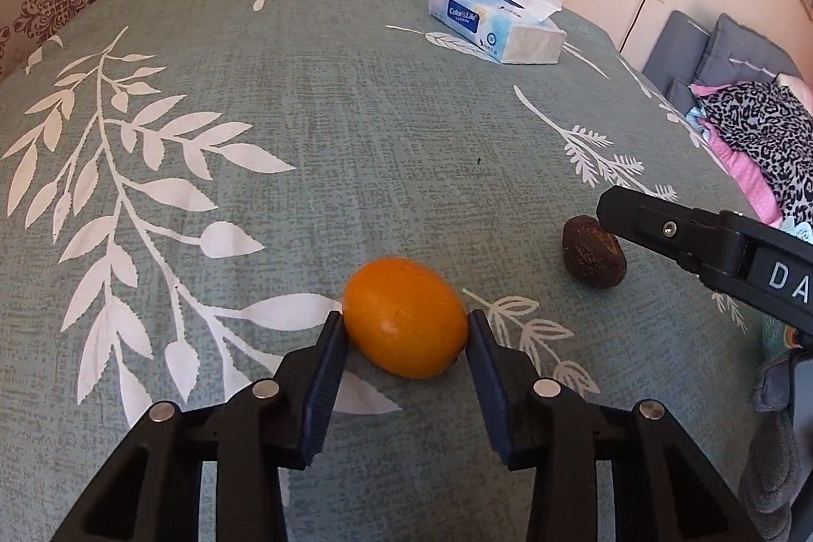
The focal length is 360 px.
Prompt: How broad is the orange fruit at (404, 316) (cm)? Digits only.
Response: 4.2

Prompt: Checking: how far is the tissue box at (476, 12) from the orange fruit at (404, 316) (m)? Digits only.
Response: 0.304

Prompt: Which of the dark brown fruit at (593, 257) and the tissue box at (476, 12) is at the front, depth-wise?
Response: dark brown fruit

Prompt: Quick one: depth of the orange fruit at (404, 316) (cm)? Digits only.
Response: 10.2

